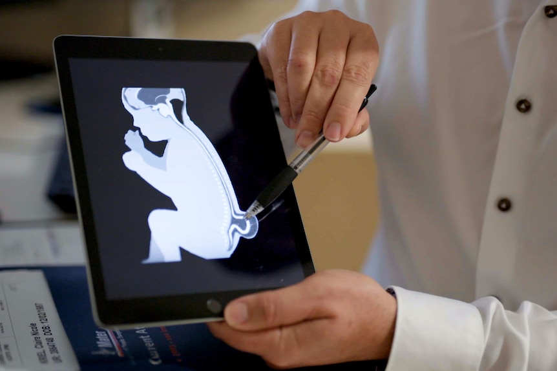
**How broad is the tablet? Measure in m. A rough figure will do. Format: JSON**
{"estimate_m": 0.15}

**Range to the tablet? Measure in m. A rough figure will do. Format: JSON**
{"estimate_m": 0.57}

